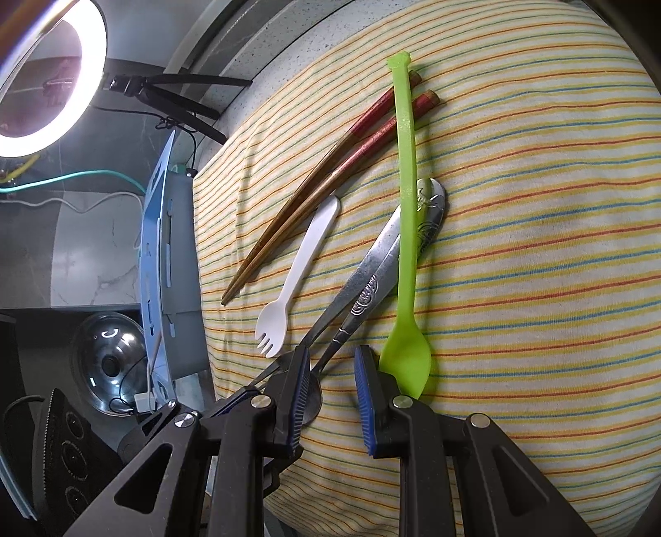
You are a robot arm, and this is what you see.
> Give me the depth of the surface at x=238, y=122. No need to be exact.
29 centimetres
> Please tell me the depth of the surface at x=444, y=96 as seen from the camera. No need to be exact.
8 centimetres
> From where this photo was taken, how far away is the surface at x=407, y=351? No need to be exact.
10 centimetres
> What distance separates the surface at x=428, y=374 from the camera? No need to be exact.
9 centimetres
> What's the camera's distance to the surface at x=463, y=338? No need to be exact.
9 centimetres
